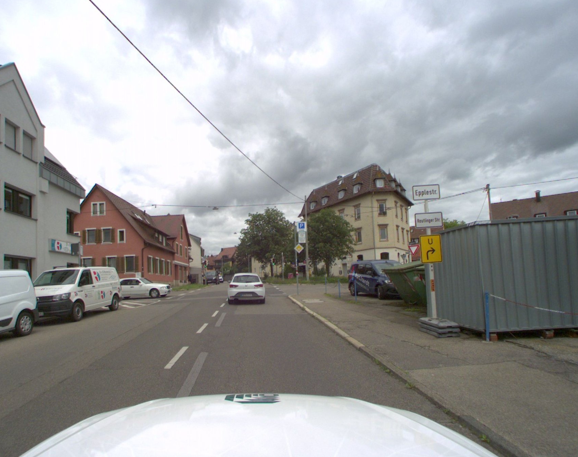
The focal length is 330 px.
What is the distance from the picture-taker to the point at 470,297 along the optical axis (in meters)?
6.89

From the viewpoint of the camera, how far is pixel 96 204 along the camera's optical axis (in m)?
29.8

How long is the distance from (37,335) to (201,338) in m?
4.65

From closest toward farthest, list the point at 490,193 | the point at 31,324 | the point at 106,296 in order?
the point at 31,324
the point at 106,296
the point at 490,193

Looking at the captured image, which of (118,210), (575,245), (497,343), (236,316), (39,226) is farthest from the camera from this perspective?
(118,210)

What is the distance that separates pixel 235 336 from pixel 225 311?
5.18 metres

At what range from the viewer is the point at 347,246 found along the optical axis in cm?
4012

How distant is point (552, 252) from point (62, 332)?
11.3m

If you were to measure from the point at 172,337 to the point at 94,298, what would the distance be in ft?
21.4

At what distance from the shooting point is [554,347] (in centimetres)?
576

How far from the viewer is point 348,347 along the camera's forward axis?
646cm

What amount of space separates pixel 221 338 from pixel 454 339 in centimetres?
466

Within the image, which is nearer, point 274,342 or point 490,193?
point 274,342

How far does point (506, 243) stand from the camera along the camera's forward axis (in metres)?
6.76

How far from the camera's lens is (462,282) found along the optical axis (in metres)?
7.14

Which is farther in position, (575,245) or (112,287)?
(112,287)

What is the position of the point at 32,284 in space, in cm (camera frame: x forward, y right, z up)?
(861, -747, -155)

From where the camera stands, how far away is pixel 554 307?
6659mm

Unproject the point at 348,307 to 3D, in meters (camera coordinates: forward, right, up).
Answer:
(11.90, 2.04, -2.81)

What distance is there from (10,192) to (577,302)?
62.2ft

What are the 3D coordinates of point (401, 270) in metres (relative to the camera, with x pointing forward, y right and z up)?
(11.61, 3.69, -1.44)

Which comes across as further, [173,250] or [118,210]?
[173,250]

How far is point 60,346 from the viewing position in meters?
6.35
